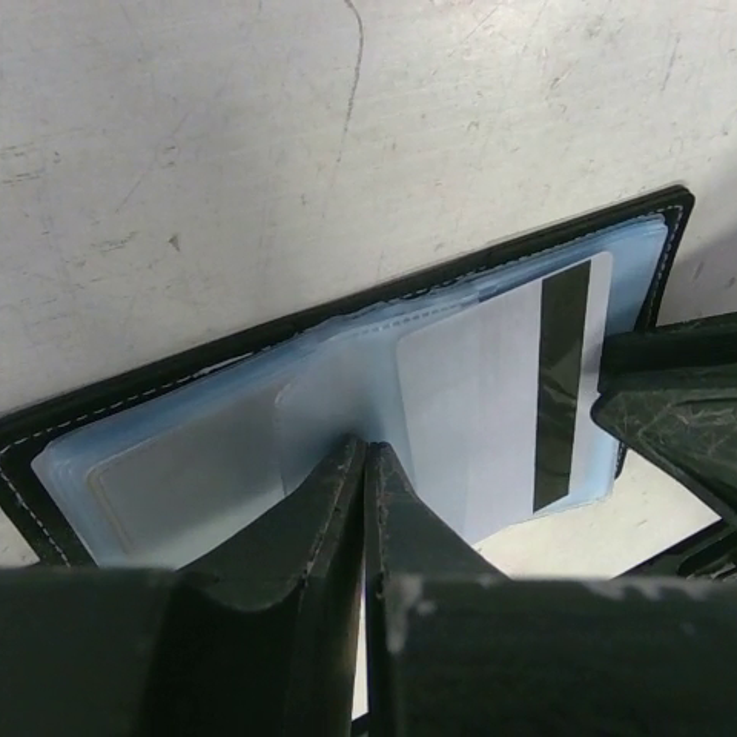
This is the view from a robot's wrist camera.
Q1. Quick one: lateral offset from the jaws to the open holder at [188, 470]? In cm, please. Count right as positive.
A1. -3.3

